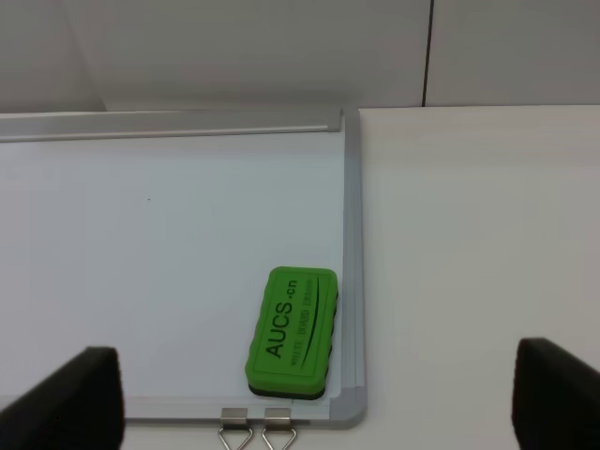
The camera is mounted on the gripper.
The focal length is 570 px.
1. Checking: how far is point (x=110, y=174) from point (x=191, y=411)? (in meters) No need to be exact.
0.29
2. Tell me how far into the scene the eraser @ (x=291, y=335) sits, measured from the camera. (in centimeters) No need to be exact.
42
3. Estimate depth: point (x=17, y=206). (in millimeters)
574
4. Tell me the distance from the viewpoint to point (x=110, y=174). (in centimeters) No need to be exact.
60
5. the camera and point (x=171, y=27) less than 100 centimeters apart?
yes
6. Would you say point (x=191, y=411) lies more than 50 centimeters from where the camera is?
no
